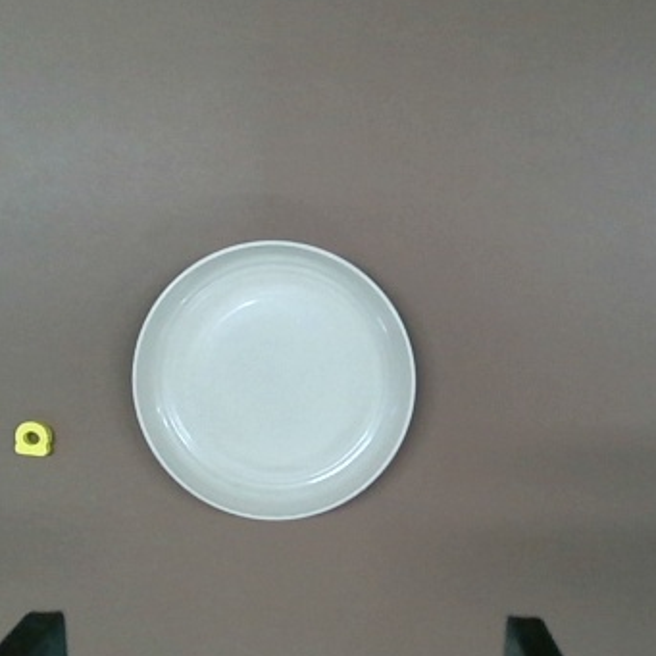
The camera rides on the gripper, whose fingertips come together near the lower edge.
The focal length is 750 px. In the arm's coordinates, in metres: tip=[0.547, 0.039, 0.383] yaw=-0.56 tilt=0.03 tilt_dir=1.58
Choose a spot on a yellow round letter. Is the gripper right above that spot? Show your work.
Yellow round letter: pixel (33, 439)
Going straight down, the gripper lands at: (329, 395)
Offset right in the image: about -0.220 m
Offset up in the image: about -0.031 m
Image right, in the arm's axes = (cos(yaw), sin(yaw)) = (cos(-0.56), sin(-0.56)) = (0.847, -0.531)
Image up, in the arm's axes = (-sin(yaw), cos(yaw)) = (0.531, 0.847)
Move = offset right * image right + offset up * image up = -0.220 * (0.847, -0.531) + (-0.031) * (0.531, 0.847) = (-0.203, 0.091) m
Target = tip + move = (0.547, 0.039) + (-0.203, 0.091) = (0.344, 0.130) m
Distance to move = sqrt((-0.203)^2 + 0.091^2) = 0.222 m
Lined up (within 0.02 m)? 0.222 >= 0.02, so no
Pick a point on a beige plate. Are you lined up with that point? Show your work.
Beige plate: pixel (274, 381)
Going straight down, the gripper lands at: (329, 395)
Offset right in the image: about -0.040 m
Offset up in the image: about 0.011 m
Image right, in the arm's axes = (cos(yaw), sin(yaw)) = (cos(-0.56), sin(-0.56)) = (0.847, -0.531)
Image up, in the arm's axes = (-sin(yaw), cos(yaw)) = (0.531, 0.847)
Move = offset right * image right + offset up * image up = -0.040 * (0.847, -0.531) + 0.011 * (0.531, 0.847) = (-0.028, 0.031) m
Target = tip + move = (0.547, 0.039) + (-0.028, 0.031) = (0.519, 0.070) m
Distance to move = sqrt((-0.028)^2 + 0.031^2) = 0.042 m
Lined up (within 0.02 m)? 0.042 >= 0.02, so no
